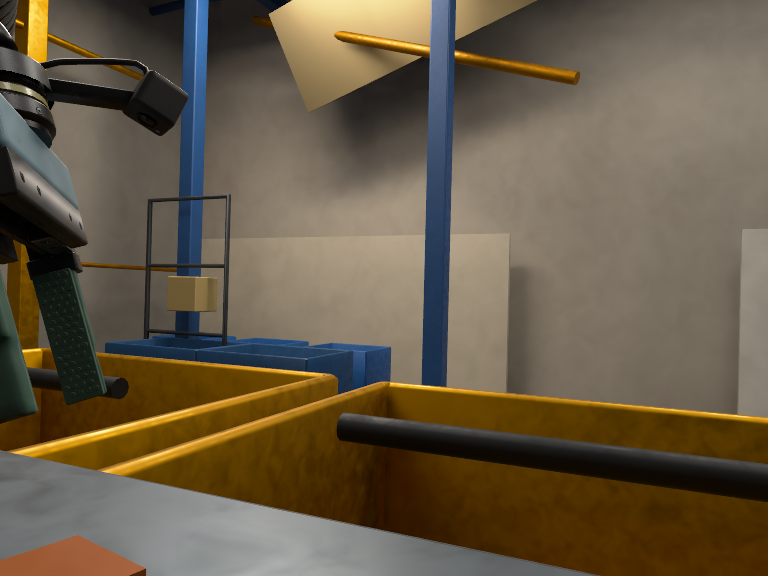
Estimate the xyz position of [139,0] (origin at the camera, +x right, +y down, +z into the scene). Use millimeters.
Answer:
(-2767, -3254, 6574)

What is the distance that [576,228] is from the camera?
18.192 ft

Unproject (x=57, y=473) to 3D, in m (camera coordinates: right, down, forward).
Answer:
(-0.225, 0.128, 0.400)

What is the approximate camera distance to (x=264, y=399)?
171.3 centimetres

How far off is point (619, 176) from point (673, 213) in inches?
22.87

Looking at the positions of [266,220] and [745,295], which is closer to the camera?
[745,295]

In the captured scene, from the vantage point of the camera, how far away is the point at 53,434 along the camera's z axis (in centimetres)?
270.1

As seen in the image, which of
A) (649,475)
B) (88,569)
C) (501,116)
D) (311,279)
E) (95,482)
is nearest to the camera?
(88,569)

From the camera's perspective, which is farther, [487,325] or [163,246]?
[163,246]

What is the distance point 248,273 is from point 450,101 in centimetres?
333.1

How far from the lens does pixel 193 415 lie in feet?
4.744

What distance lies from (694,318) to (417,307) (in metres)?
2.521

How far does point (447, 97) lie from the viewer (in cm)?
444.1

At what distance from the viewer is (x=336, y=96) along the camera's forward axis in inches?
224.43

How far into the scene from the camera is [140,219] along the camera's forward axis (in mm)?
6650

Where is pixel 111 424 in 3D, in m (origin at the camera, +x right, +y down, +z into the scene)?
(-1.197, 0.599, 2.550)

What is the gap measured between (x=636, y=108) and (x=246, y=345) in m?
4.097

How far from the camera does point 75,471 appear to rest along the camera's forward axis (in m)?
0.406

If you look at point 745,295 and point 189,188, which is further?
point 189,188

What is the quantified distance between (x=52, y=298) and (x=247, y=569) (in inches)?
7.26

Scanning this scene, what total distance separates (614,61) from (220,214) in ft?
15.591

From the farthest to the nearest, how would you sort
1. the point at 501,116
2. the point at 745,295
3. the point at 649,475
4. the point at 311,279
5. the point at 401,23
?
the point at 311,279 > the point at 501,116 > the point at 401,23 > the point at 745,295 > the point at 649,475

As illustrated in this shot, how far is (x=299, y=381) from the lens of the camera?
1.951 meters
